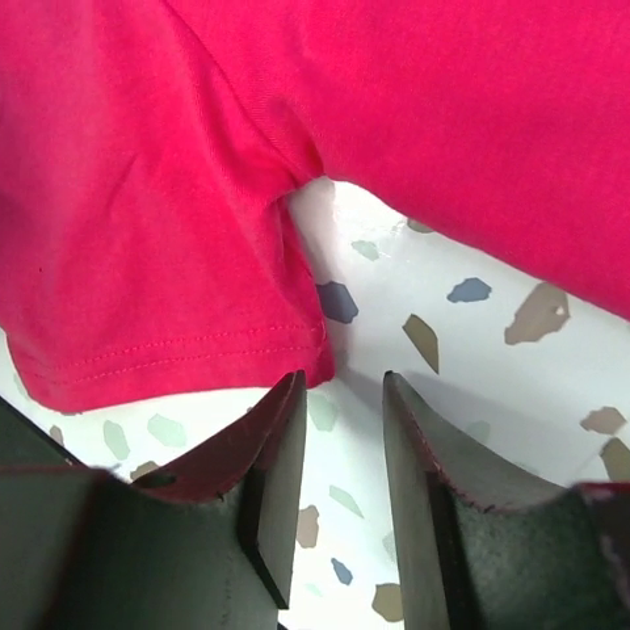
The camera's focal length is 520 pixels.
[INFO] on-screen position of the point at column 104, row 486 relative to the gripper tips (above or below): below
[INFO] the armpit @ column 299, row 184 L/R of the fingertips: left
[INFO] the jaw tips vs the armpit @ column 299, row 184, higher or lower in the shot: lower
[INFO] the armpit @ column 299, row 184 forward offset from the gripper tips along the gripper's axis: 0.040 meters
